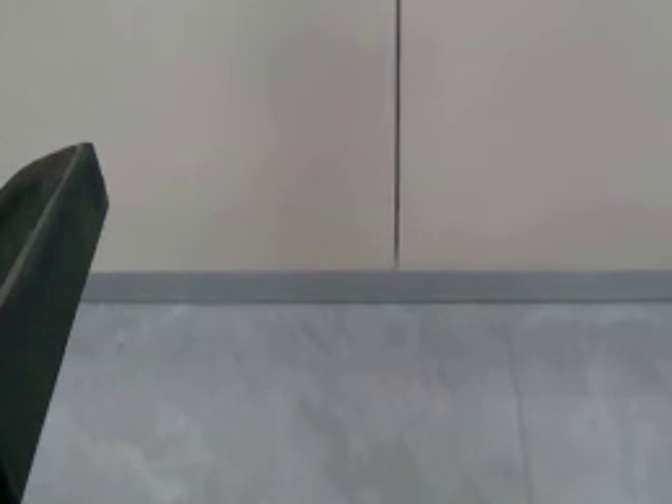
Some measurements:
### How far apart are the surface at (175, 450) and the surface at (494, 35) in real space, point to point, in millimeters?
~481 mm

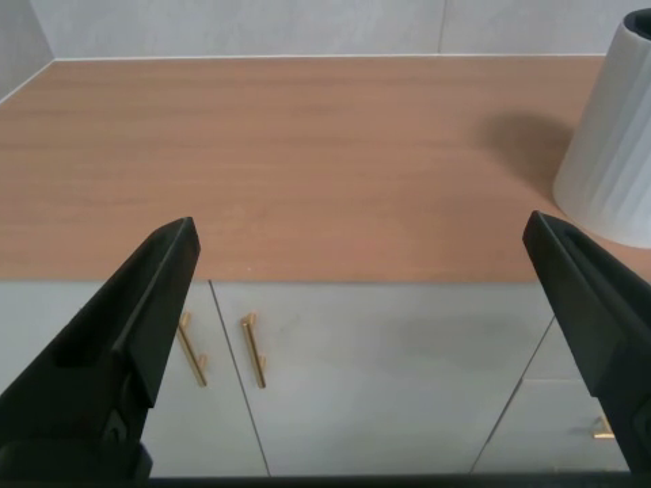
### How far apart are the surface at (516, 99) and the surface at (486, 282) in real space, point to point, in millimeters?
~383 mm

